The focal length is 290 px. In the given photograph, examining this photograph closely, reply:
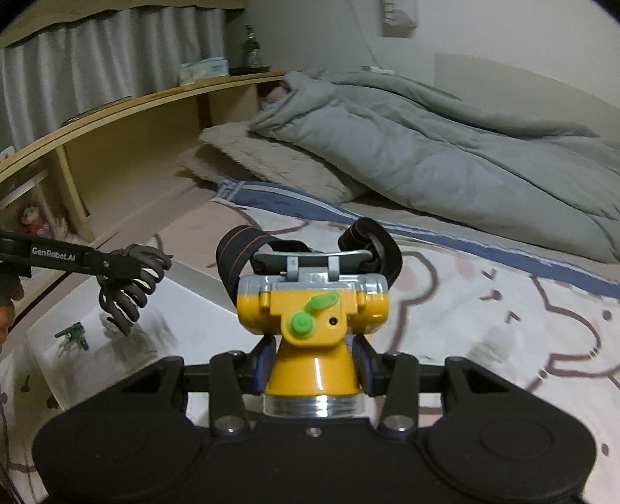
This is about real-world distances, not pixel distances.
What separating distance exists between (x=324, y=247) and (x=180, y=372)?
42.8 centimetres

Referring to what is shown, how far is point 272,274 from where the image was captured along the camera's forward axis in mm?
132

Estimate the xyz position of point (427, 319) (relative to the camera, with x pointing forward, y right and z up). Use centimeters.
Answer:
(36.1, 14.8, -6.7)

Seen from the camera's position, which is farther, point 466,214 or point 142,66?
point 142,66

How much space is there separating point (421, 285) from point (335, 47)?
3.556ft

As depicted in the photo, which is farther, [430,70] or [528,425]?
[430,70]

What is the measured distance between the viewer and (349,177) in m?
0.672

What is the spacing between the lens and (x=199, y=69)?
2.507 ft

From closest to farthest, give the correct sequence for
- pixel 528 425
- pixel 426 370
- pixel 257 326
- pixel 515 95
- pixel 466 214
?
pixel 528 425, pixel 426 370, pixel 257 326, pixel 466 214, pixel 515 95

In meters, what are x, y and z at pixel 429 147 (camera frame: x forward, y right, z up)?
(0.612, 0.272, 0.291)

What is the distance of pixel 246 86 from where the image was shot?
0.865 m

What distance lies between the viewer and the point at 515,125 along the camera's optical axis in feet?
2.103

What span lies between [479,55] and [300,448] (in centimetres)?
119.5

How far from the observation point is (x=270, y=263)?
13.0cm

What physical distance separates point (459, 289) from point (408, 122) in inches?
19.26

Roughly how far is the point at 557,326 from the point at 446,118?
2.183 ft

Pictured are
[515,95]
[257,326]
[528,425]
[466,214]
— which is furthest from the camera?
[515,95]

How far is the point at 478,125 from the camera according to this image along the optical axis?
68.2 cm

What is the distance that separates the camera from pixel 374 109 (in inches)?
26.45

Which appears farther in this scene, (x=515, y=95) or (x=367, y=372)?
(x=515, y=95)

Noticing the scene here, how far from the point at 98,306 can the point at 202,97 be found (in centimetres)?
94.0

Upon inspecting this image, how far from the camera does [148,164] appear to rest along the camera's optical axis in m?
0.841

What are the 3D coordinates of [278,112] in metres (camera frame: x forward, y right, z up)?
(0.580, -0.085, 0.352)
